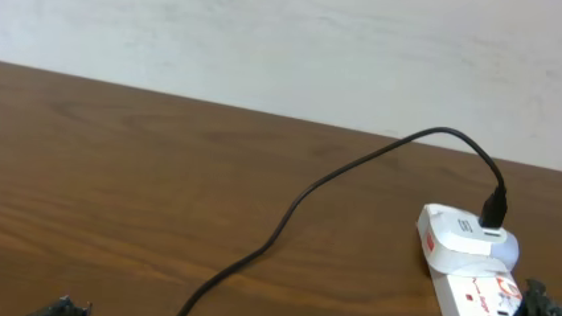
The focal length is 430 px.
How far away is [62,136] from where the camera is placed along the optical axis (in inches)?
19.07

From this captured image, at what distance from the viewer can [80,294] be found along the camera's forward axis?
29.3 cm

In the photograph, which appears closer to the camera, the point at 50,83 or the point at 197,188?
the point at 197,188

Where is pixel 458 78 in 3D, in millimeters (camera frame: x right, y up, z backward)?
(236, 105, -571)

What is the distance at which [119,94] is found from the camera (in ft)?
1.982

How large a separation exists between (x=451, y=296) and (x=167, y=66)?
469 mm

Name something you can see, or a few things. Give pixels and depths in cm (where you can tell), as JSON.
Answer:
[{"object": "cable", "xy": [251, 257]}, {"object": "pale wall", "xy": [292, 13], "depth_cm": 55.7}]

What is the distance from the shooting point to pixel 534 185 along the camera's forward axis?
0.518 m

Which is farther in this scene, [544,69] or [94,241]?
[544,69]

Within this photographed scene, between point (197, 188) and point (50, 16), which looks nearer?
point (197, 188)

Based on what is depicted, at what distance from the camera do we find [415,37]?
55.3 centimetres

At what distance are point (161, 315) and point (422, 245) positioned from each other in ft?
0.718

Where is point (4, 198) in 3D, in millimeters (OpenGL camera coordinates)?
(-242, -36, -375)

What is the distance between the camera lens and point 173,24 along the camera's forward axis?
0.578 m

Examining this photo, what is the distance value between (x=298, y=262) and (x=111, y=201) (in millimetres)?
178

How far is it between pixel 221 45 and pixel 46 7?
238 millimetres

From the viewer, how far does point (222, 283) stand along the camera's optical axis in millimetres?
318

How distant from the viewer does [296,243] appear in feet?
1.209
